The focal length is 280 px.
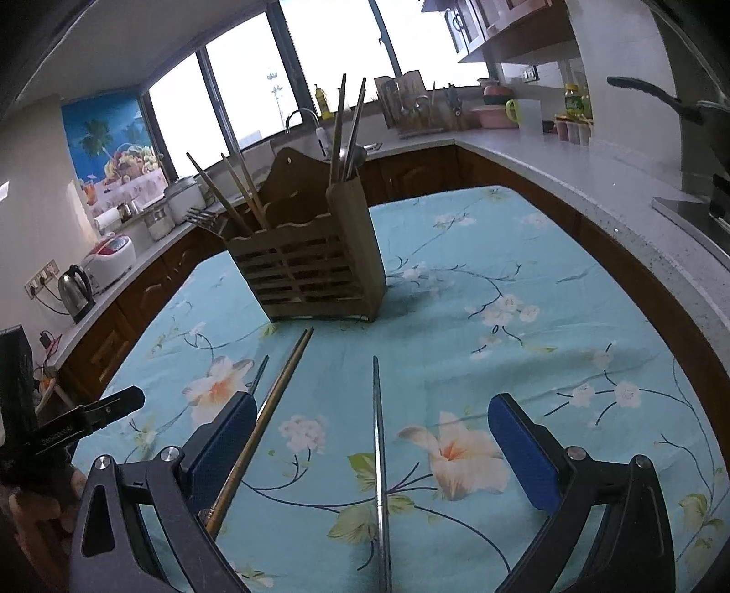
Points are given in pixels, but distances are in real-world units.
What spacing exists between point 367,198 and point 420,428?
1.216 metres

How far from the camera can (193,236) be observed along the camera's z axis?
1312 millimetres

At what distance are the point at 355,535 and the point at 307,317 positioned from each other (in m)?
0.238

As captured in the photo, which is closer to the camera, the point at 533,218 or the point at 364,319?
the point at 364,319

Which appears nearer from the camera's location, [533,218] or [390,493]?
[390,493]

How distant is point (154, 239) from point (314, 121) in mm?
1310

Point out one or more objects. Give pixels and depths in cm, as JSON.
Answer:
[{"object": "lone steel chopstick", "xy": [377, 433], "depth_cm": 18.5}, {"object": "wooden utensil holder", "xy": [315, 269], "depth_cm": 26.4}, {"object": "fork", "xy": [205, 216], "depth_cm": 25.1}]

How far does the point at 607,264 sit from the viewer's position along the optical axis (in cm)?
25.5

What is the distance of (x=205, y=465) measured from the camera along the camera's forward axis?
0.214ft

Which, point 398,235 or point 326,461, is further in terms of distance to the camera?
point 398,235

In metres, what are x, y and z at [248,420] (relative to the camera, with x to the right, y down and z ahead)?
(-0.048, 0.042, 0.098)

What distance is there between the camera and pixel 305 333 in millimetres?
294

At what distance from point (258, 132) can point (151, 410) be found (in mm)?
2061

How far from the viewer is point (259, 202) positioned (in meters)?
0.285

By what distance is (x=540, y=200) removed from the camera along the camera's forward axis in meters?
0.420

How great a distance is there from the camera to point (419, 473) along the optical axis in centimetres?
15.3

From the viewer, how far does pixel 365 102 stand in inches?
53.83

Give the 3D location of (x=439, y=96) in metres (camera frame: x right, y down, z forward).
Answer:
(0.390, -1.225, 1.205)
